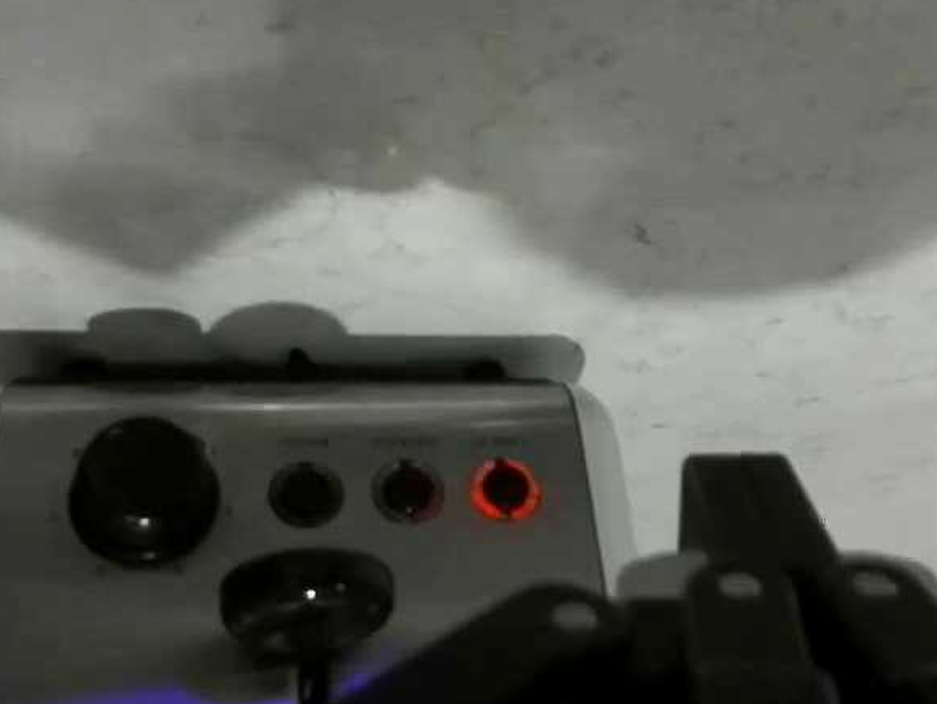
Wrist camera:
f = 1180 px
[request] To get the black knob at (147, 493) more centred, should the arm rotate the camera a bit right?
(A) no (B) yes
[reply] A
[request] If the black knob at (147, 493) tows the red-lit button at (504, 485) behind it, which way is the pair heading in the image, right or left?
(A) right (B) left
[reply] B
